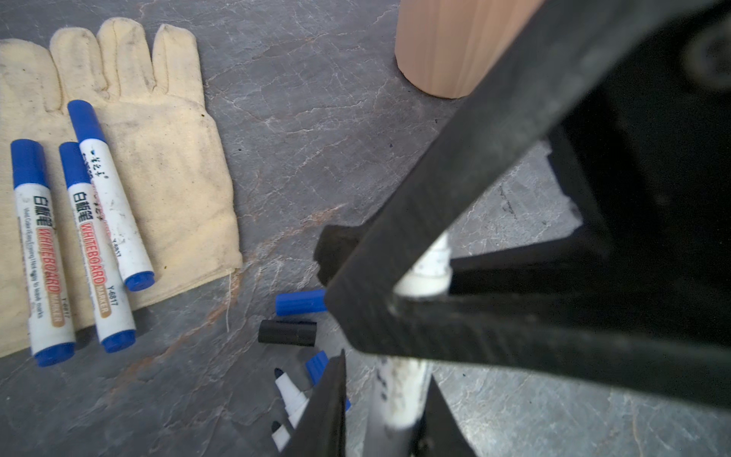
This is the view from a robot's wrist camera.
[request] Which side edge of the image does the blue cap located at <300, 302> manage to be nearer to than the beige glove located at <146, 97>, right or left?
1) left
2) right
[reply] 2
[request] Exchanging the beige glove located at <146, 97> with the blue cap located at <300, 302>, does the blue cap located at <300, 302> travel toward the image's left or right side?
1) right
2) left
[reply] 2
